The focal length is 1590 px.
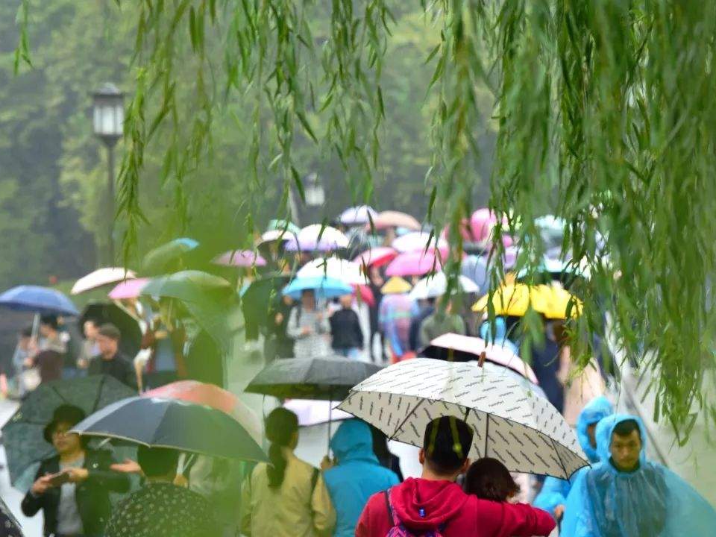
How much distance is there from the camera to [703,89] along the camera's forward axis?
413 cm

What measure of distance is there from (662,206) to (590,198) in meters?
0.30

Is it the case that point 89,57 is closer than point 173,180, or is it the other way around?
point 173,180

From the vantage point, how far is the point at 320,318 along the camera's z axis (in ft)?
67.3

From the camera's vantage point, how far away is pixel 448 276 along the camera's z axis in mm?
3635

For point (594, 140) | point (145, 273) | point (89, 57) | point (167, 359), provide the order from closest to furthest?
point (145, 273) < point (594, 140) < point (167, 359) < point (89, 57)

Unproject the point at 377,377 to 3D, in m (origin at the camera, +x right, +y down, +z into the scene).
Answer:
(0.07, 0.39, 5.69)

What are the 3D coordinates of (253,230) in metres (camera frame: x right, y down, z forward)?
(-0.29, -0.11, 4.44)

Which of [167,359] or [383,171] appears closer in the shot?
[383,171]

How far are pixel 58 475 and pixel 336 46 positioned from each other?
362 centimetres

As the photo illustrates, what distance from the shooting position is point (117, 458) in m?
7.73

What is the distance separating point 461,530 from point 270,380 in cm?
341

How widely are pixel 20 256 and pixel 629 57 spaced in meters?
61.9

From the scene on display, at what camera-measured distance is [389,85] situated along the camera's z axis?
63065mm

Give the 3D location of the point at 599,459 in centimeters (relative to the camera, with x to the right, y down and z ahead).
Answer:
(109, 86, 718)

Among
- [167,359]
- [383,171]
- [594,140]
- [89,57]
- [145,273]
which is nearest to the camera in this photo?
[145,273]

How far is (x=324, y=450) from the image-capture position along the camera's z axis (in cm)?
1472

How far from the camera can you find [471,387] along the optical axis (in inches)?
212

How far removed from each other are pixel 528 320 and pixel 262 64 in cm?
109

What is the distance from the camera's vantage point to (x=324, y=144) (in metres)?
4.37

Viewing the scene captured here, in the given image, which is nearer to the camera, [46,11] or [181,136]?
[181,136]

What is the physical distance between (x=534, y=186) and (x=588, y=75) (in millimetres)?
511

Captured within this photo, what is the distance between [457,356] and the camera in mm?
8017
